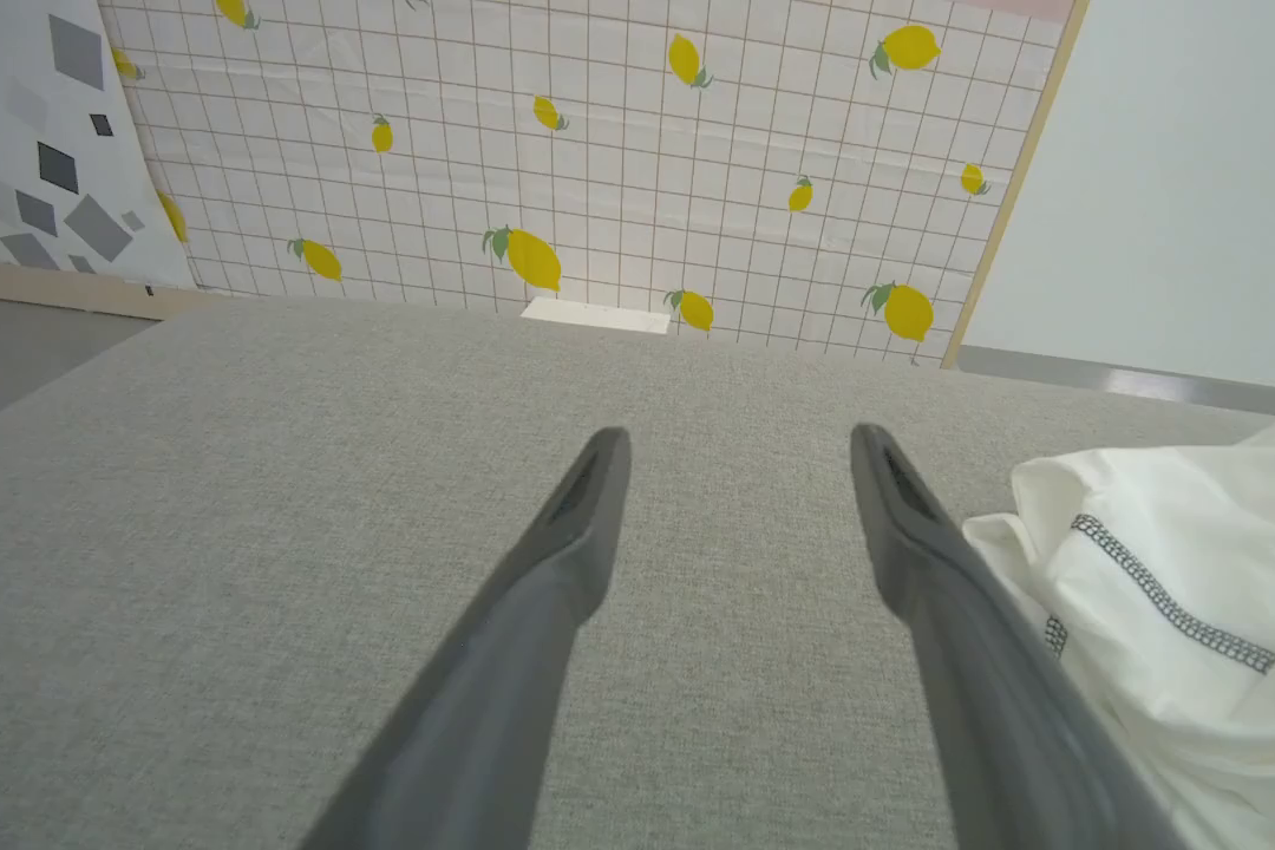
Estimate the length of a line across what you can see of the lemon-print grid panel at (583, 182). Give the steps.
Physical size: about 126.5 cm
Edges: (155, 182), (1007, 182)
Size in pixels = 1007 - 155 = 852 px
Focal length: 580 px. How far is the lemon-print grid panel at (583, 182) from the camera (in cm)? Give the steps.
Depth = focal length * physical size / size in pixels = 580 * 126.5 / 852 = 86.1 cm
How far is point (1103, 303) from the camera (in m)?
1.090
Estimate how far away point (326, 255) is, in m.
0.913
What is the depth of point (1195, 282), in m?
1.058
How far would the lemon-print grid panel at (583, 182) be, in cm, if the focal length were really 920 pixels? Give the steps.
Depth = focal length * physical size / size in pixels = 920 * 126.5 / 852 = 136.6 cm
